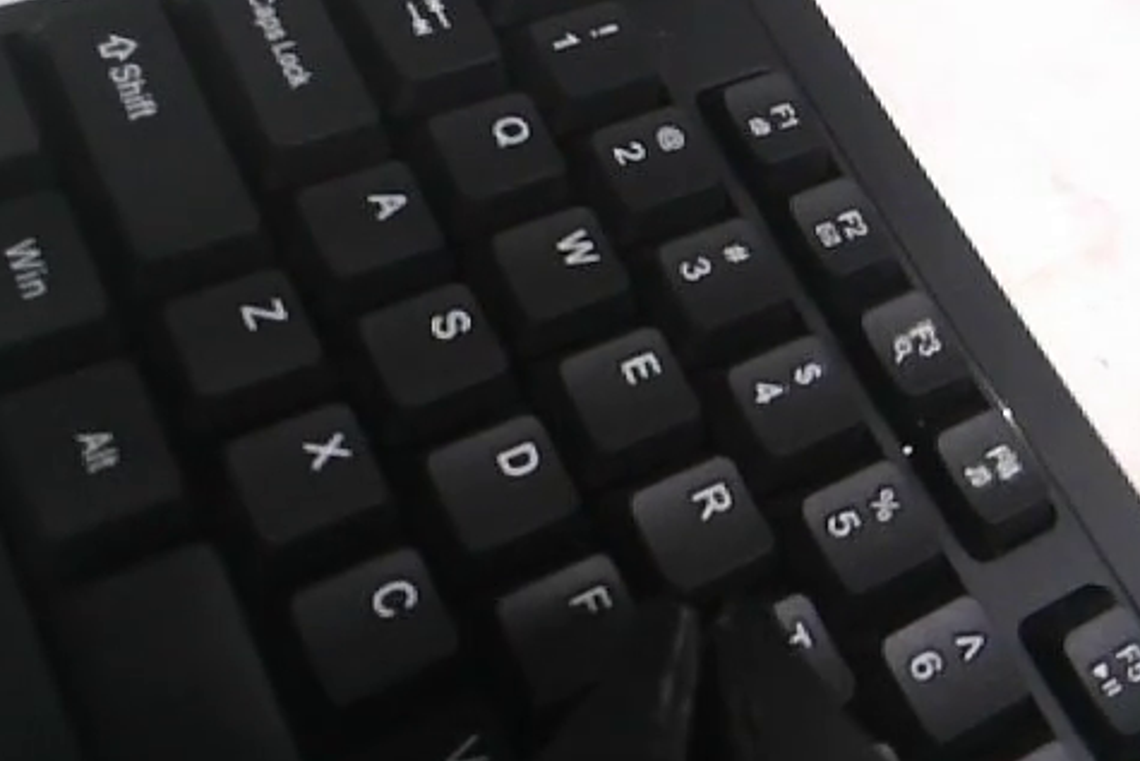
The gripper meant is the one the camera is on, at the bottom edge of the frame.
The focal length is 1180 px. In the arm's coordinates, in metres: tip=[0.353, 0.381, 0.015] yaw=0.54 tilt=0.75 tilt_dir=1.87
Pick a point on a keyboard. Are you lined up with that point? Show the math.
Keyboard: pixel (373, 344)
Where the gripper would land if lowered vertically: (676, 757)
Error right in the picture ~ -0.038 m
Error up in the picture ~ 0.046 m
Picture right, in the arm's axes = (cos(yaw), sin(yaw)) = (cos(0.54), sin(0.54)) = (0.858, 0.514)
Picture up, in the arm's axes = (-sin(yaw), cos(yaw)) = (-0.514, 0.858)
Move = error right * picture right + error up * picture up = -0.038 * (0.858, 0.514) + 0.046 * (-0.514, 0.858) = (-0.056, 0.020) m
Goal = tip + move = (0.353, 0.381) + (-0.056, 0.020) = (0.297, 0.401) m
Length of the move = sqrt((-0.056)**2 + 0.020**2) = 0.059 m
Lined up (within 0.02 m)? 0.059 >= 0.02, so no
